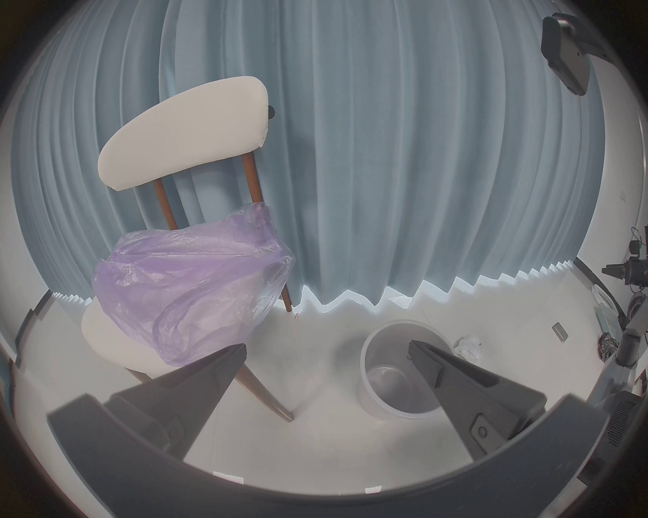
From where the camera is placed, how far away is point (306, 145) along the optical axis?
0.405 m

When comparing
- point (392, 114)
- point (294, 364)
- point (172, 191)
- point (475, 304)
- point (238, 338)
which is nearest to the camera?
point (238, 338)

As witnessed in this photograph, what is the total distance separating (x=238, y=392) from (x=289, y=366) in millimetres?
197

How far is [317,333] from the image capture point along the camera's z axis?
651 millimetres

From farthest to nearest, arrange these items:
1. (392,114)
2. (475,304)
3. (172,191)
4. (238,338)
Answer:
(475,304)
(172,191)
(392,114)
(238,338)

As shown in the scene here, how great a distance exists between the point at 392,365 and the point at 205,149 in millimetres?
807

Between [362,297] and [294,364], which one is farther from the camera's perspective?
[362,297]

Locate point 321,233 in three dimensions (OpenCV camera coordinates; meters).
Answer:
(-0.011, -0.082, 0.525)

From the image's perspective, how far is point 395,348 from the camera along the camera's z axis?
456 mm

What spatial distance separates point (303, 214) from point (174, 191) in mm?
418

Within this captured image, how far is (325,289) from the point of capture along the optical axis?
67.8cm

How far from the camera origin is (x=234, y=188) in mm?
485

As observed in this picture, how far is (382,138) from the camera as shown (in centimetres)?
39.2

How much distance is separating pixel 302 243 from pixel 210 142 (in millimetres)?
421

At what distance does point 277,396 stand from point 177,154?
0.733 meters

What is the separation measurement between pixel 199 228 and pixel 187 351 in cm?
21.2

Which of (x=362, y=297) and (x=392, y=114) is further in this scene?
(x=362, y=297)

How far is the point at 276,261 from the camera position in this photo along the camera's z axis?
0.736 feet

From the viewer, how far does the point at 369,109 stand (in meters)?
0.361

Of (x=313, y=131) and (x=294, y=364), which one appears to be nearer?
(x=313, y=131)

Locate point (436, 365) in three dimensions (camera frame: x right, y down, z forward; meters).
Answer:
(0.050, 0.047, 0.064)

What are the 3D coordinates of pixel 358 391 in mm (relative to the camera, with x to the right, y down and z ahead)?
(101, 403, 456)

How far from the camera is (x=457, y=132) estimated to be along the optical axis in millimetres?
341
